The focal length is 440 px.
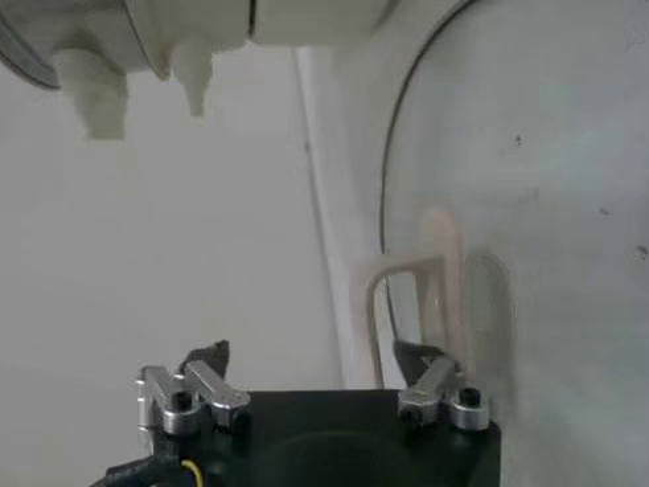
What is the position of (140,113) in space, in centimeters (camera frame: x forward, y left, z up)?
(52.8, 23.1, 16.3)

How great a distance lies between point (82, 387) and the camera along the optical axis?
558 mm

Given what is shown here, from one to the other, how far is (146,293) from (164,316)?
40 mm

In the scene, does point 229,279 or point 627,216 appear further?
point 229,279

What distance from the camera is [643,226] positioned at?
0.135 m

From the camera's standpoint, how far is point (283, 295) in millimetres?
597

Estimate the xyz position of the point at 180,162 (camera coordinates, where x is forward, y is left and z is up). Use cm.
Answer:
(54.6, 18.6, 10.4)

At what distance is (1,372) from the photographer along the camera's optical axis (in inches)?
21.05

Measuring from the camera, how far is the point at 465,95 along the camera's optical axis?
208 millimetres

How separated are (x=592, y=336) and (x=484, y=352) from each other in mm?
100

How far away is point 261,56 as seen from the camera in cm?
54.9

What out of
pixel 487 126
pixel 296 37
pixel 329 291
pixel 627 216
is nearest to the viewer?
pixel 627 216

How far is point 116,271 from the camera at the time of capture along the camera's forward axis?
0.547 metres

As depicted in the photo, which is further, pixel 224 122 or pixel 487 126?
pixel 224 122

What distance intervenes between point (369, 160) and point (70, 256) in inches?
16.22

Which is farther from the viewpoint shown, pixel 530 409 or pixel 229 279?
pixel 229 279

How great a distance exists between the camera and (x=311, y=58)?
48.1 centimetres

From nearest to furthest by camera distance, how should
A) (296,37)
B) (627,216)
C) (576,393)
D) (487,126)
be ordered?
1. (627,216)
2. (576,393)
3. (487,126)
4. (296,37)

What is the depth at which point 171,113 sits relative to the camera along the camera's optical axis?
536mm

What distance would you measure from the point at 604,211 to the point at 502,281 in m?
0.066

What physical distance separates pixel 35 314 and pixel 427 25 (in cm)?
56.6

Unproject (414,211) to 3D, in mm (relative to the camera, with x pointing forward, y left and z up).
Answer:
(287, -57, 21)

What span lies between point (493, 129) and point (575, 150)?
4.5 centimetres
